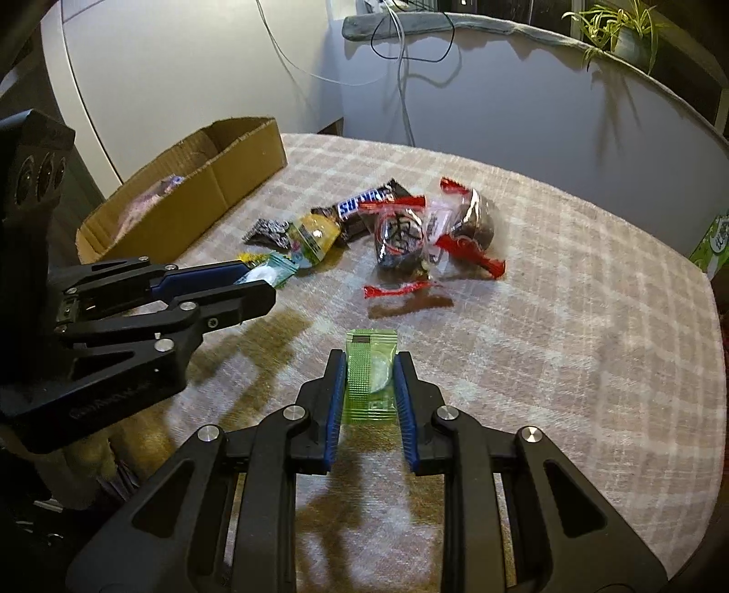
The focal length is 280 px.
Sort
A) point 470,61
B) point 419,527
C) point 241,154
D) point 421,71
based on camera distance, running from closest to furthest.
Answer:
1. point 419,527
2. point 241,154
3. point 470,61
4. point 421,71

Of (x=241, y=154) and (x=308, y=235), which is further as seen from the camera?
(x=241, y=154)

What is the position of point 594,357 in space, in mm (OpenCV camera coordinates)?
(152, 46, 137)

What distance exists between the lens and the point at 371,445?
0.421ft

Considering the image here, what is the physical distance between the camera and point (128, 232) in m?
0.167

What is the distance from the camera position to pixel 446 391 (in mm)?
142

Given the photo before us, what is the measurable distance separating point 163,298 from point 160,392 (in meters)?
0.072

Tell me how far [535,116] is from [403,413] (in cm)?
68.0

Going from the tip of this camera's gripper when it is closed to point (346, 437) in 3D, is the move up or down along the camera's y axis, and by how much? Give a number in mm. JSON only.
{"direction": "down", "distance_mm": 41}

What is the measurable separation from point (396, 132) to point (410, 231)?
65.2cm

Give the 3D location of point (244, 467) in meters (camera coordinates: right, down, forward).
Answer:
(-0.035, 0.051, 0.063)

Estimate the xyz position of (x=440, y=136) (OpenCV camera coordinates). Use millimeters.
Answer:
(194, -396, 638)

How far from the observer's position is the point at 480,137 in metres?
0.583

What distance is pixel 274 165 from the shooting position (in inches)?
11.52

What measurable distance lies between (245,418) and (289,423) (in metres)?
0.090

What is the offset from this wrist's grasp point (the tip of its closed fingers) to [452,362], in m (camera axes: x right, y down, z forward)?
(0.049, 0.006, 0.024)

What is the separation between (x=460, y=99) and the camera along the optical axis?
20.95 inches

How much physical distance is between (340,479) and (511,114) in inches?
28.01

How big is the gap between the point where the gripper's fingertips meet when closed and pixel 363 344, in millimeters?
11

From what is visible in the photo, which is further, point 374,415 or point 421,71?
point 421,71

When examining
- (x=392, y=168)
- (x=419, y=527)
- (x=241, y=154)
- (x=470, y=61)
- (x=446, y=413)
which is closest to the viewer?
(x=446, y=413)

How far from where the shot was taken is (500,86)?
1.494ft

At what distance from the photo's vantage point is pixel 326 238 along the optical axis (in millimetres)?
198

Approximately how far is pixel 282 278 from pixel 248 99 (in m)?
0.525

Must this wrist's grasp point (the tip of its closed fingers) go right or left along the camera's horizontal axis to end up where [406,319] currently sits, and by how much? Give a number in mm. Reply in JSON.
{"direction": "right", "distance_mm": 24}

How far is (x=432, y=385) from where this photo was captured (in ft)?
0.308

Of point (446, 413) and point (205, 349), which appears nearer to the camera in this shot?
point (446, 413)
